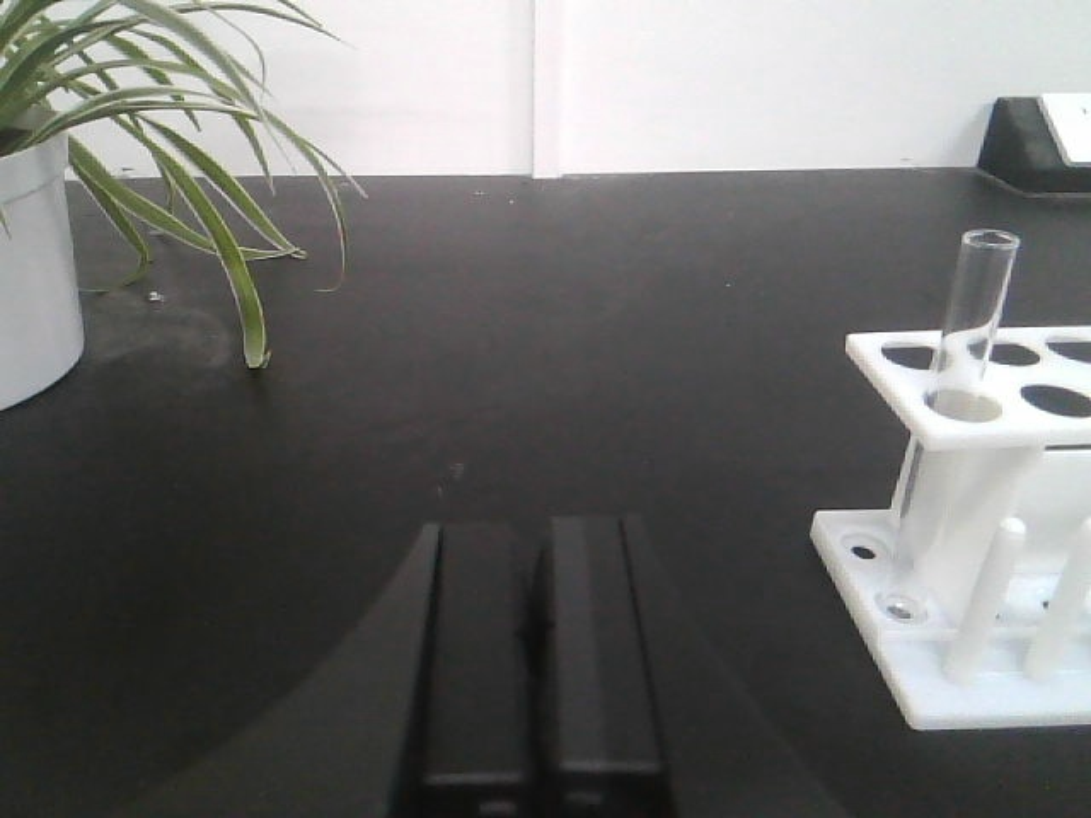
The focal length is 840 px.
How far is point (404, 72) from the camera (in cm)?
78.0
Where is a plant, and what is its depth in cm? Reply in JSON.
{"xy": [173, 103], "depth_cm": 43.9}
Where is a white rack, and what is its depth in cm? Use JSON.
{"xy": [1040, 432], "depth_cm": 27.1}
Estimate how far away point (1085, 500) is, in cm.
30.0
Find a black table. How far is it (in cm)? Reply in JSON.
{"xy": [563, 341], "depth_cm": 52.4}
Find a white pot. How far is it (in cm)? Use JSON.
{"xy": [31, 275], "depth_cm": 43.9}
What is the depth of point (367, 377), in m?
0.484
